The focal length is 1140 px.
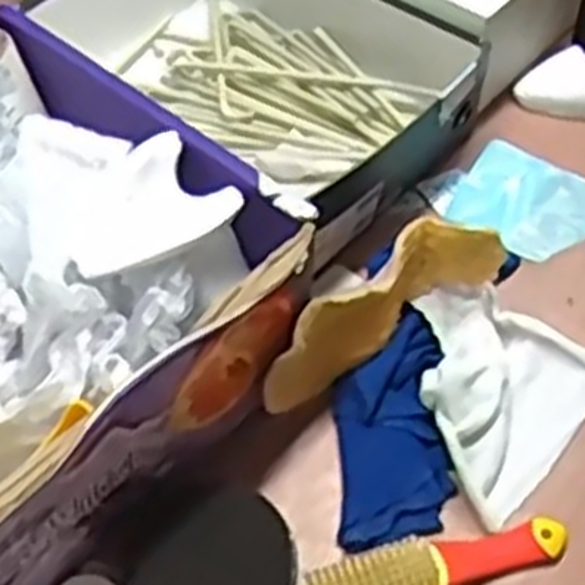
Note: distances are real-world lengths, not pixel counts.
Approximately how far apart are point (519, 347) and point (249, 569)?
241mm

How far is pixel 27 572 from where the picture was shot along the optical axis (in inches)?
24.85

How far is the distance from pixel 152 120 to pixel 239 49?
0.263m

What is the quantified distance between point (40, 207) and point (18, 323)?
0.098m

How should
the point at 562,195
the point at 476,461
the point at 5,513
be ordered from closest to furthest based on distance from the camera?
the point at 5,513, the point at 476,461, the point at 562,195

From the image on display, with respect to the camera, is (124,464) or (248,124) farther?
(248,124)

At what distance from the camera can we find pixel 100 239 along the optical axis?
2.298 feet

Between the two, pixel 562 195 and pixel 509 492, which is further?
pixel 562 195

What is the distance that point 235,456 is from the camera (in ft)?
2.432

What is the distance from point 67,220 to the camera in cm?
71.0

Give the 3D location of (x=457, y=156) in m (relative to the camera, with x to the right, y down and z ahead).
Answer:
(0.140, -0.114, 0.950)

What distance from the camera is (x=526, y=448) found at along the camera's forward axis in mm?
726

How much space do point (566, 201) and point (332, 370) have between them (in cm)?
25.8

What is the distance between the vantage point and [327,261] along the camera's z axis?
2.648 ft

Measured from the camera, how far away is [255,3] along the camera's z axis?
0.977 metres

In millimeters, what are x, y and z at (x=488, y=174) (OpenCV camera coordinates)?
(150, -90, 861)

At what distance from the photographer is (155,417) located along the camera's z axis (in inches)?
24.48

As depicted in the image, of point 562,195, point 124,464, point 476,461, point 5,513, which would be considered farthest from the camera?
point 562,195

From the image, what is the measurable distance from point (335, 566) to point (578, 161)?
42.3cm

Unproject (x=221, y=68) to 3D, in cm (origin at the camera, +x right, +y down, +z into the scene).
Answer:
(-5.8, -18.4, 92.6)

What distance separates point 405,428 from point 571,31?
0.443 m

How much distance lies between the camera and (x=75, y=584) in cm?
65.2

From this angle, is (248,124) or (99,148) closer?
(99,148)
